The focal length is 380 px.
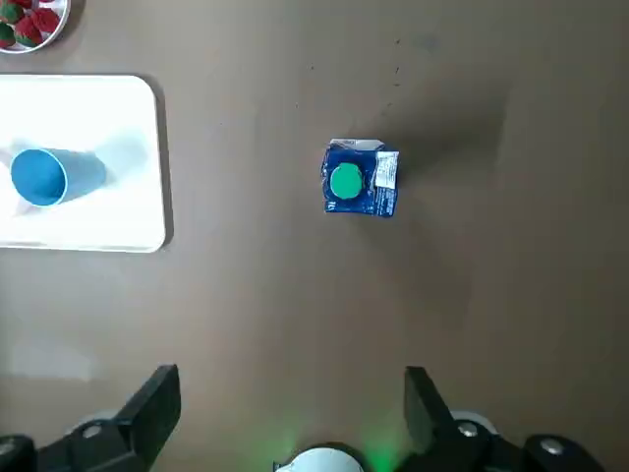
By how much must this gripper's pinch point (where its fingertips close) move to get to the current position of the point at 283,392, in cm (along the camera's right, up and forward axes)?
(-4.8, -21.8, 51.1)

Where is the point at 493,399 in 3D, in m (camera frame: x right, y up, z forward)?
(0.302, -0.275, 0.641)

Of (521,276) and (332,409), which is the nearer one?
(521,276)

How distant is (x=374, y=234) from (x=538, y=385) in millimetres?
378

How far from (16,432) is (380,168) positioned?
85.0cm

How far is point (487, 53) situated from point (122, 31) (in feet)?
1.689

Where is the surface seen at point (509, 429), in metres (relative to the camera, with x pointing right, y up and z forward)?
(0.335, -0.331, 0.652)

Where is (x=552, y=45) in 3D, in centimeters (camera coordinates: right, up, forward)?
(31.9, 25.8, 50.8)

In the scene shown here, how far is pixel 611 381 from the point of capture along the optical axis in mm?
616

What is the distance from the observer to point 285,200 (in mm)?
584

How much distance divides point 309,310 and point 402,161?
0.277 metres

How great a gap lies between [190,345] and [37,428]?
1.197ft

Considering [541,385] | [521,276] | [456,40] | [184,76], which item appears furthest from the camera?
[541,385]

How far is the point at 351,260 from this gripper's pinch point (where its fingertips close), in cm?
44.9

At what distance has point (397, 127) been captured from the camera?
1.795 feet

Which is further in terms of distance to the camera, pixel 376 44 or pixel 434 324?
pixel 434 324

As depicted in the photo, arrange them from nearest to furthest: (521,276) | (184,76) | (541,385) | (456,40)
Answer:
(456,40) < (184,76) < (521,276) < (541,385)

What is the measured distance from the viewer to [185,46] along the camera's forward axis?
540 millimetres

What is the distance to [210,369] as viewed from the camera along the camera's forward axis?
665mm

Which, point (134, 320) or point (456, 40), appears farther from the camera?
point (134, 320)

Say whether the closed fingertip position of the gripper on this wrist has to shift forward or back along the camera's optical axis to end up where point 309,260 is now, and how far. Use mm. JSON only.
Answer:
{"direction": "forward", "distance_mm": 449}

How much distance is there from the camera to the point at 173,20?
532mm

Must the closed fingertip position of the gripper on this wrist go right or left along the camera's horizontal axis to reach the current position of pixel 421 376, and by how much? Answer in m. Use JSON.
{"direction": "right", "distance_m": 0.045}

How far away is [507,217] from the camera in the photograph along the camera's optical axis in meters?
0.566

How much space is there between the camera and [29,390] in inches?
27.62

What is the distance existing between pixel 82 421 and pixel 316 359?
468 mm

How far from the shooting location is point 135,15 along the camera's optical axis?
1.752 ft
